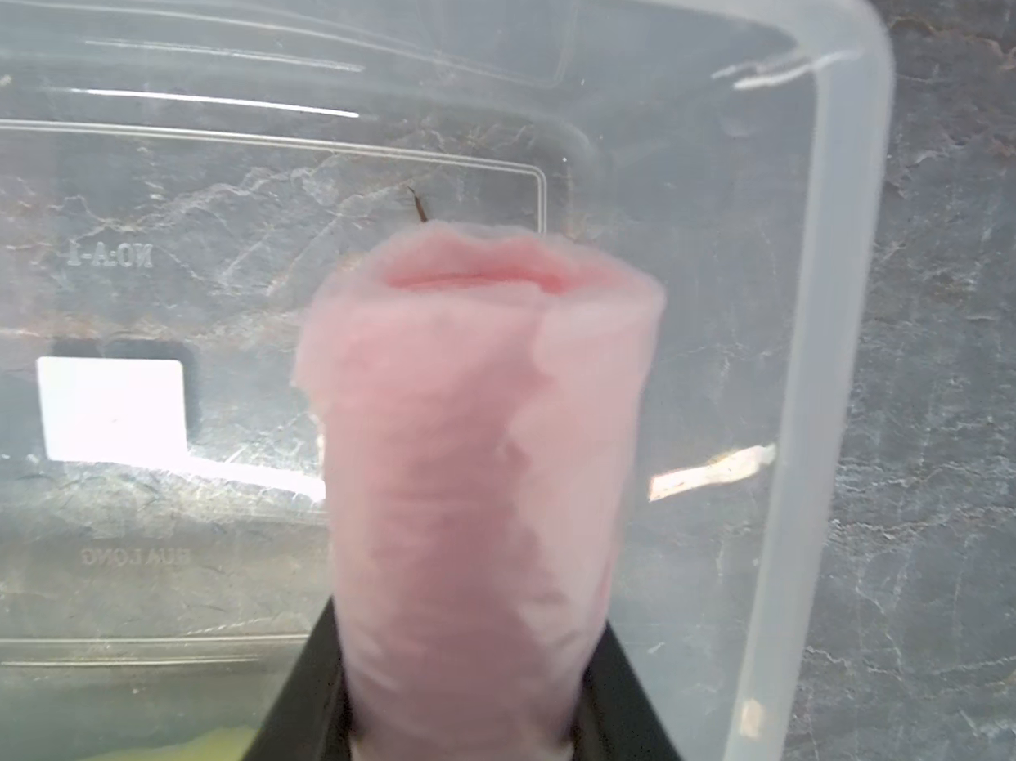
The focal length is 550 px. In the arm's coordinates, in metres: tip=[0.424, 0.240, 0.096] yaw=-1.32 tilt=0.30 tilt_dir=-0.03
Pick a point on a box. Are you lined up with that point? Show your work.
Box: at (78, 89)
Where the gripper would land: (437, 436)
Error right in the image ≈ -0.098 m
Error up in the image ≈ 0.095 m
Image right, in the arm's axes = (cos(yaw), sin(yaw)) = (cos(-1.32), sin(-1.32)) = (0.248, -0.969)
Image up, in the arm's axes = (-sin(yaw), cos(yaw)) = (0.969, 0.248)
Move = error right × image right + error up × image up = -0.098 × (0.248, -0.969) + 0.095 × (0.969, 0.248) = (0.068, 0.119) m
New position = tip + move = (0.424, 0.240) + (0.068, 0.119) = (0.492, 0.359) m
Distance to move = √(0.068² + 0.119²) = 0.137 m
Lined up (within 0.02 m)? 0.137 ≥ 0.02, so no
